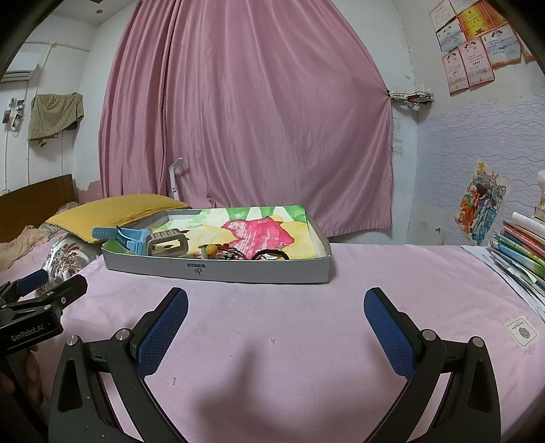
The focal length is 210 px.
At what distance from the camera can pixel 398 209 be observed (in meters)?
1.318

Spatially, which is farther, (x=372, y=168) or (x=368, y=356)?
(x=372, y=168)

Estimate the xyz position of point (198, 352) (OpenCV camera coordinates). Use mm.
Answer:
(-64, 104, 146)

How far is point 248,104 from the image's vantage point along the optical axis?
46.46 inches

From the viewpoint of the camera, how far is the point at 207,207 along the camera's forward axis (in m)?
1.461

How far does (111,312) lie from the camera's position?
0.557 feet

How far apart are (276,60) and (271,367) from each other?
152.0 cm

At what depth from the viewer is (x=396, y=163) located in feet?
4.001

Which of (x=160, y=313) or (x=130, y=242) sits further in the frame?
(x=130, y=242)

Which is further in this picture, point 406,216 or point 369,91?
point 406,216

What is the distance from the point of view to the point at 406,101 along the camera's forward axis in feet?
3.380

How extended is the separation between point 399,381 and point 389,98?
1.544 meters

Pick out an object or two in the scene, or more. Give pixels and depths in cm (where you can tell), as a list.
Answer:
- blue watch (129, 237)
- bead (212, 249): 29.1 cm
- painted paper (251, 228): 43.2 cm
- tray (218, 270): 24.2 cm

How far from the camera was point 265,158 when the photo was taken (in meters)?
1.294

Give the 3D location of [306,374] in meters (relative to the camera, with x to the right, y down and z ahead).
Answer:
(0.025, 0.111, 0.131)

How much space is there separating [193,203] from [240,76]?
975 millimetres

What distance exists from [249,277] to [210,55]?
5.236ft

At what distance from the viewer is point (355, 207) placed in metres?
1.312
